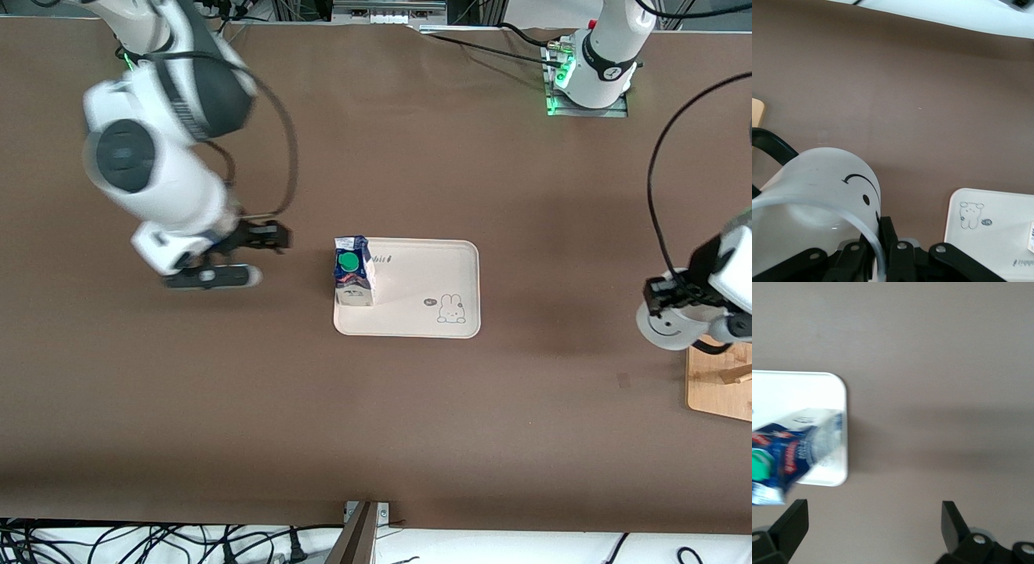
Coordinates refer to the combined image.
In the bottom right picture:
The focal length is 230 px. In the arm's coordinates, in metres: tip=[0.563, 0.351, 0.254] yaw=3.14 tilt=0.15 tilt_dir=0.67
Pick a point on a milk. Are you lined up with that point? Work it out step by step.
Milk: pixel (784, 452)
Spot straight below the gripper: (902, 426)
Offset right in the image ≈ -0.121 m
Offset up in the image ≈ 0.009 m (as if seen from straight overhead; perspective puts the point's pixel below the landing spot)
Image right, in the arm's axes = (cos(yaw), sin(yaw)) = (cos(3.14), sin(3.14)) = (-1.000, 0.002)
Image up, in the arm's axes = (-sin(yaw), cos(yaw)) = (-0.002, -1.000)
Move = offset right * image right + offset up * image up = -0.121 * (-1.000, 0.002) + 0.009 * (-0.002, -1.000) = (0.121, -0.009) m
Target = tip + move = (0.563, 0.351) + (0.121, -0.009) = (0.684, 0.342) m
Length of the move = sqrt(0.121^2 + (-0.009)^2) = 0.121 m
Lined up (within 0.02 m)? 0.121 >= 0.02, so no
